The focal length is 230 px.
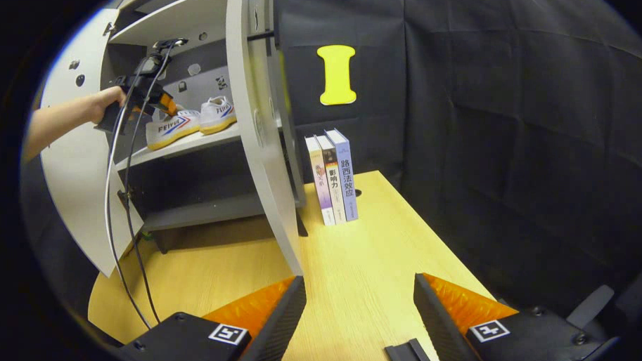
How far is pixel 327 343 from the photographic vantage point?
0.28m

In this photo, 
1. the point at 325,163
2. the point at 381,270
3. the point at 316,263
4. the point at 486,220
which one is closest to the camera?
the point at 381,270

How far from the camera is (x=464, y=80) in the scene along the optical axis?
2.016 ft

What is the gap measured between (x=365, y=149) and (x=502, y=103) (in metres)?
0.62

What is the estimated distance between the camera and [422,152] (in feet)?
3.14

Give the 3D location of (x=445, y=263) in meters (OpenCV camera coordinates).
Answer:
(0.255, 0.203, 0.388)

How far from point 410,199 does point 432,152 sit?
347 mm

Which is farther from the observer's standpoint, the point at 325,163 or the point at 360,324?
the point at 325,163

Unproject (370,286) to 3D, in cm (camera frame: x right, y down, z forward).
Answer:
(9.0, 23.8, 38.6)

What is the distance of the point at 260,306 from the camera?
104 mm

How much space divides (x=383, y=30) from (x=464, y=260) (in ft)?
4.17

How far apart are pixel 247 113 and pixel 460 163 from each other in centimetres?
84.6

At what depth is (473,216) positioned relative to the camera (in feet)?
2.46

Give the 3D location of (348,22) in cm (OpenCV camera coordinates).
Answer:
(7.9, -75.5, 70.8)

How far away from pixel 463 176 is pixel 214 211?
2.883ft

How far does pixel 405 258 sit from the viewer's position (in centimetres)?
43.6

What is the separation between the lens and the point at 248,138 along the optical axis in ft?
0.66

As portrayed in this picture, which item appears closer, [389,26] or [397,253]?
[397,253]

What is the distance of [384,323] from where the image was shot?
11.78 inches

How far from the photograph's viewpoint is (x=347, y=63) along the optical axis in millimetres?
792

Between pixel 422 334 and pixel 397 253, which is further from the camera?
pixel 397 253

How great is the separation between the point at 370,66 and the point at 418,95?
0.857ft

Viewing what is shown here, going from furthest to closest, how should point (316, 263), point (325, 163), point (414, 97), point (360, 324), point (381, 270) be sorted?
point (414, 97), point (325, 163), point (316, 263), point (381, 270), point (360, 324)
